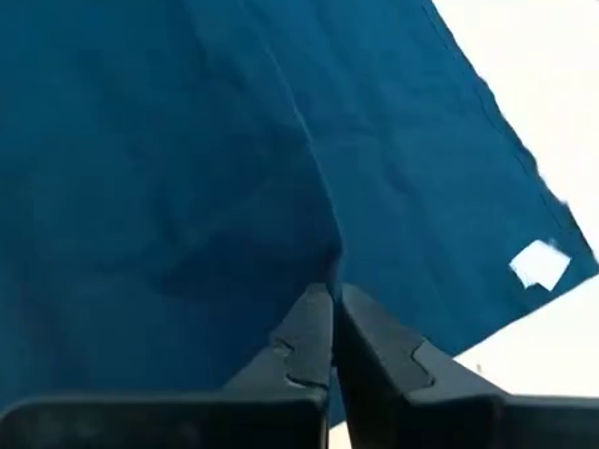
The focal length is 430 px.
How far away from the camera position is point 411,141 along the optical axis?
232mm

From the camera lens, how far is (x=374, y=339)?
7.5cm

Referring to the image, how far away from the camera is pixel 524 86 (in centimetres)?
29.6

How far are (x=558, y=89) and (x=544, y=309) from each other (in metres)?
0.178

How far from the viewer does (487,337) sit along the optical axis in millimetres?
202

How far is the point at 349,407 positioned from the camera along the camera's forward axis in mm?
88

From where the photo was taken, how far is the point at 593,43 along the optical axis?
36.1 cm

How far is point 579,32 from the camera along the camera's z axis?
0.359 m

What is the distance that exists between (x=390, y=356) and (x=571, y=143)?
29.2 centimetres

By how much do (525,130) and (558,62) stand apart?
0.096 m

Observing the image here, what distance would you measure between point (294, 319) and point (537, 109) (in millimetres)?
282

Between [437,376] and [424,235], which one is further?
[424,235]

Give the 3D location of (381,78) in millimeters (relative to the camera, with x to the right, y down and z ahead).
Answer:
(45, -81, 239)

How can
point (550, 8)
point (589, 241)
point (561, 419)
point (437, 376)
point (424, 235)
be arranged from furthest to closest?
point (550, 8) > point (589, 241) > point (424, 235) > point (437, 376) > point (561, 419)

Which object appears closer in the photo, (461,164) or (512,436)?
(512,436)

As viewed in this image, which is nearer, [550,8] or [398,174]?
[398,174]

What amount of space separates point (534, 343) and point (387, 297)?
8.5cm

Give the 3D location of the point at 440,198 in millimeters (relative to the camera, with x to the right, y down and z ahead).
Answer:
(73, -14, 222)

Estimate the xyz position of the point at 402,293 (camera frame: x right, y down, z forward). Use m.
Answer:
(0.046, 0.031, 0.194)

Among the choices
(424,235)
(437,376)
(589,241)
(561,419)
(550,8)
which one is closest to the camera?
(561,419)

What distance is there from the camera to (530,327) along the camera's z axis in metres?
0.215

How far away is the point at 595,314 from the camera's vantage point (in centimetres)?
23.6

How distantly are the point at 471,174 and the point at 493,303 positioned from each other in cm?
7.2
